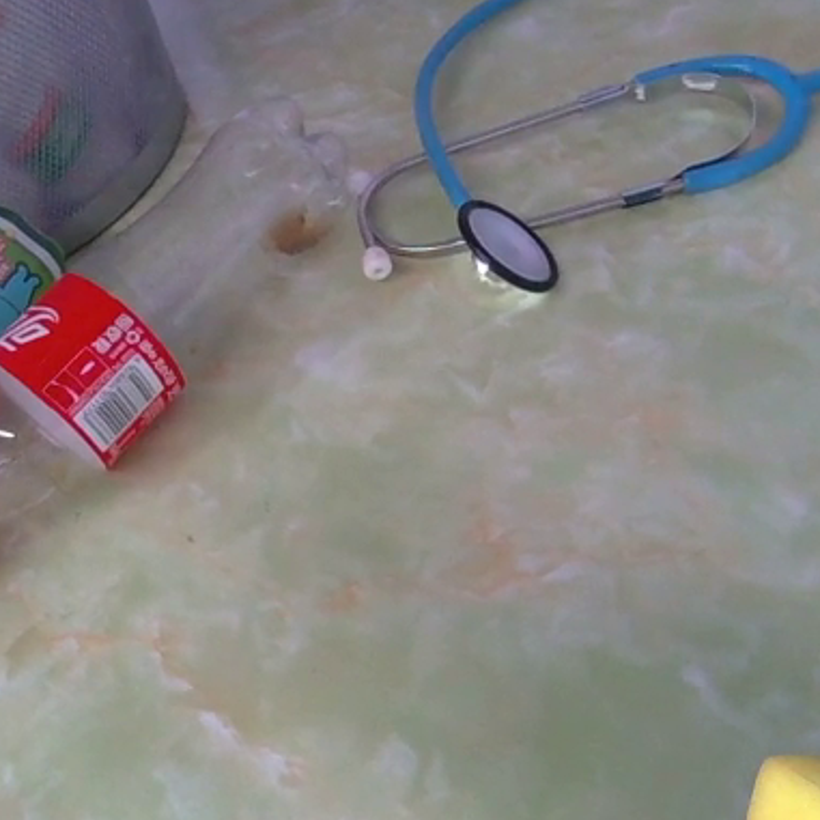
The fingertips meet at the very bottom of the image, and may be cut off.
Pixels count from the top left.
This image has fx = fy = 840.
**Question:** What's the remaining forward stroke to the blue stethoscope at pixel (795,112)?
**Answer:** About 11.1 in.

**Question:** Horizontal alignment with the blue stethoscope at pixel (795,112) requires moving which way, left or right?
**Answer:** Right.

